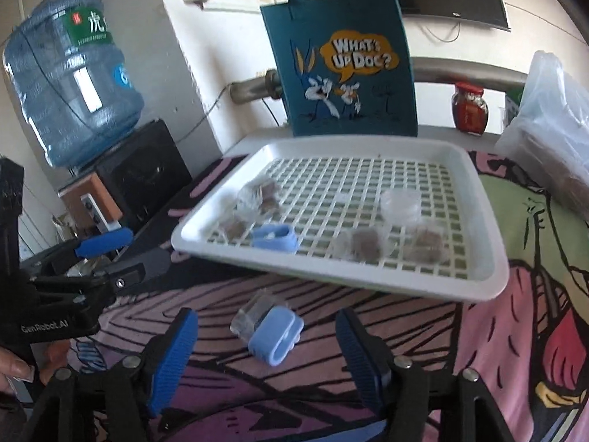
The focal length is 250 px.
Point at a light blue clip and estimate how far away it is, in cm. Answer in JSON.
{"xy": [278, 331], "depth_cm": 15.9}
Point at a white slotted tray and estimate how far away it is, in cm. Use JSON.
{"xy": [314, 170], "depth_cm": 33.6}
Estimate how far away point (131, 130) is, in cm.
46.1
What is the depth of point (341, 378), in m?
0.146
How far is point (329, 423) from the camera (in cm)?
12.5
